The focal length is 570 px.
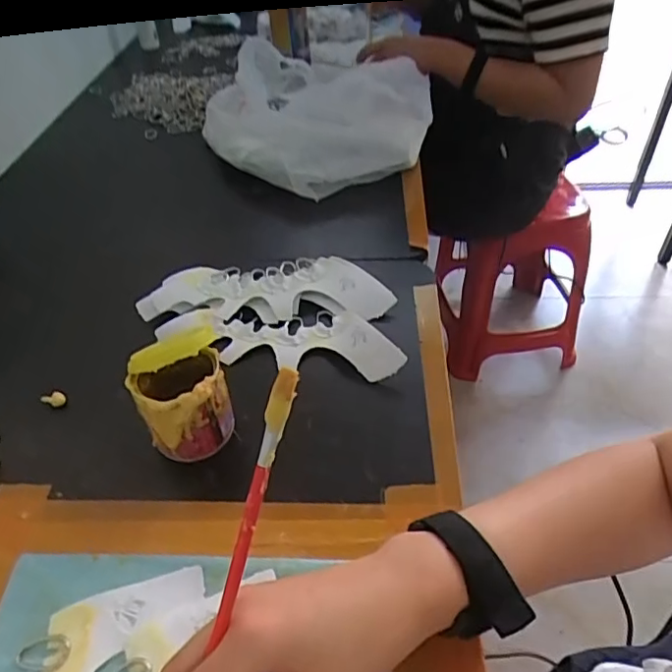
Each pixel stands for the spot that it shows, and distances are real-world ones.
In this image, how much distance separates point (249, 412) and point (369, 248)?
323 mm

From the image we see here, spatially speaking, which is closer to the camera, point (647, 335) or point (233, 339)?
point (233, 339)

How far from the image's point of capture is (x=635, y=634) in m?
0.534

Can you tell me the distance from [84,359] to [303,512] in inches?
17.97

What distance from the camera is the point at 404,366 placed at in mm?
492

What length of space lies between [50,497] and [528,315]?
1615 millimetres

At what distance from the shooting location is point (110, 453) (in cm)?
45.4

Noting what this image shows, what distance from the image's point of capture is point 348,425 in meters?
0.462

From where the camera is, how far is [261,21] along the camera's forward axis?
1.077 meters

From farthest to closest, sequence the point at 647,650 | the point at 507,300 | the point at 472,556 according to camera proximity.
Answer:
the point at 507,300 → the point at 647,650 → the point at 472,556

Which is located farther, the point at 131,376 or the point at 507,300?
the point at 507,300

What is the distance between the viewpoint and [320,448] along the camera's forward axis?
45.0 cm

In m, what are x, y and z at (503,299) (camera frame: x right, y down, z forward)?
(0.504, -0.111, 1.726)

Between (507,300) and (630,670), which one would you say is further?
(507,300)

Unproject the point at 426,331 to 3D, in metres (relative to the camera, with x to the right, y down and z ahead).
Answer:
(0.088, -0.004, 0.553)

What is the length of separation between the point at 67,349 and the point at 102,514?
38.3 cm

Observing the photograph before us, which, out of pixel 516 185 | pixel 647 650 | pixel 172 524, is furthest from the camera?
pixel 516 185

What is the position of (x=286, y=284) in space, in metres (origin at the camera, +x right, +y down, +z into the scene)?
(-0.050, -0.051, 0.573)

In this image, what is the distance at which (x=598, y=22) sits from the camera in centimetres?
83.2

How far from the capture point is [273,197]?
72.0 cm

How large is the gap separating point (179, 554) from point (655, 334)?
154.2 centimetres

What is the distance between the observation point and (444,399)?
0.539 metres

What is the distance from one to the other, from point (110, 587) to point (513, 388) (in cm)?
131.1
